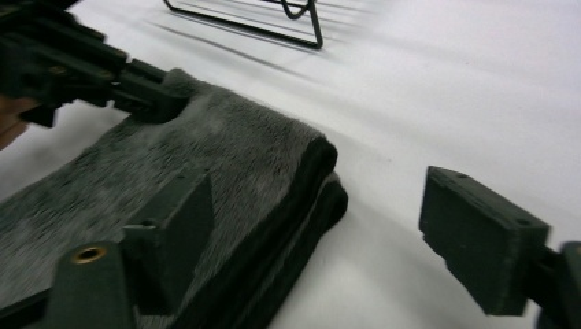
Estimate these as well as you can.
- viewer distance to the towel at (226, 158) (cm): 15.0
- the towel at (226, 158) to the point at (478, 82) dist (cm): 14.3
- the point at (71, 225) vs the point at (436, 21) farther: point at (436, 21)
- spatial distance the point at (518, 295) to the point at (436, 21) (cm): 18.8
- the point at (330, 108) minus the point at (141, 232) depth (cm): 11.6
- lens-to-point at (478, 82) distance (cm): 16.3
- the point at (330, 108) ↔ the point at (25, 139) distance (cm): 25.8
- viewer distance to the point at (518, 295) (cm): 6.6
